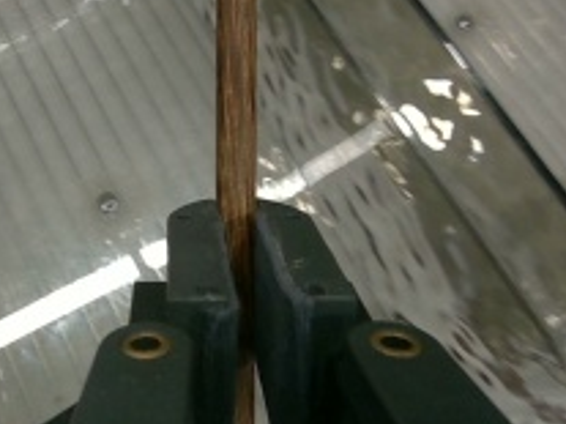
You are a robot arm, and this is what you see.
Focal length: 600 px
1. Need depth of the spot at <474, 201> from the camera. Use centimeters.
26 centimeters
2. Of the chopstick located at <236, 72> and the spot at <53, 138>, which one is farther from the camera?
the spot at <53, 138>
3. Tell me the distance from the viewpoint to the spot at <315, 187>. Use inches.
10 inches
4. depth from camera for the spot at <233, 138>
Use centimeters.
10 centimeters
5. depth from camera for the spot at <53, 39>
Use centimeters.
24 centimeters
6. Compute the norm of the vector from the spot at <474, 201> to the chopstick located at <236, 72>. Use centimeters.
18 centimeters
